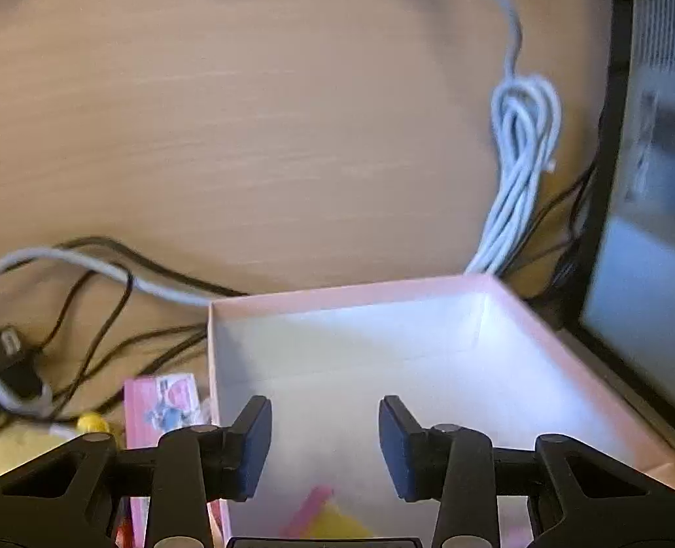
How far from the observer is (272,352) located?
0.298m

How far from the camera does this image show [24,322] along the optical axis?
0.312 metres

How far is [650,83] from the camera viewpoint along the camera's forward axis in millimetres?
262

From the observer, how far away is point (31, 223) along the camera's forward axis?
304mm

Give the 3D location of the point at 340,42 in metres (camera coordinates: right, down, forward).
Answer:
(0.003, -0.149, 0.291)

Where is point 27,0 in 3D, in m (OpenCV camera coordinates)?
(-0.209, -0.191, 0.245)

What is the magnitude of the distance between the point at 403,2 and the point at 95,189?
9.67 inches

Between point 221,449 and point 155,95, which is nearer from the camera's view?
point 221,449

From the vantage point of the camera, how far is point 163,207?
33.0cm

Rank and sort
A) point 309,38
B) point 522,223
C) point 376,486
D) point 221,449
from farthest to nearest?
point 522,223 → point 309,38 → point 376,486 → point 221,449

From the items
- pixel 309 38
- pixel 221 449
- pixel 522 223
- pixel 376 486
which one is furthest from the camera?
pixel 522 223

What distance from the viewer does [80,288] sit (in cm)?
32.5

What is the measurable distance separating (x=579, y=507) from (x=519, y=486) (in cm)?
2.5

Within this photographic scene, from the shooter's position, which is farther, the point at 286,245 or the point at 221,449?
the point at 286,245

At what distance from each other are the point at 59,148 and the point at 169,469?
0.967 ft

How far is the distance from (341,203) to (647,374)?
0.826 feet

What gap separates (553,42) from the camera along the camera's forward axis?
0.291 m

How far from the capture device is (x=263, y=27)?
0.284 meters

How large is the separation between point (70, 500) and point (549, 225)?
0.376 meters

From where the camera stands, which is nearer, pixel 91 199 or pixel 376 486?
pixel 376 486

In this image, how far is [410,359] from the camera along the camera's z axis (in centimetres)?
31.9

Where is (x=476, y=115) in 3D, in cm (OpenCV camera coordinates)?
(9.6, -10.9, 31.5)

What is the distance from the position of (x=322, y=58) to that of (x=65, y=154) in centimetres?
18.8
